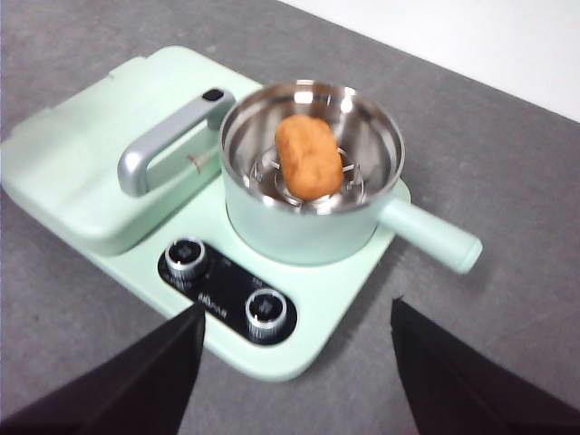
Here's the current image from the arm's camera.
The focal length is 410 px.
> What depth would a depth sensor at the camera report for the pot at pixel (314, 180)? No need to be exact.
13 inches.
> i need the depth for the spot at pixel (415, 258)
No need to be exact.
18 inches.
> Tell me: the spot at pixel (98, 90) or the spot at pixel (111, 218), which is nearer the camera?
The spot at pixel (111, 218).
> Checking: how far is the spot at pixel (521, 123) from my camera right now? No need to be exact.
24 inches.
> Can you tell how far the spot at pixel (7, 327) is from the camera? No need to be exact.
15 inches.
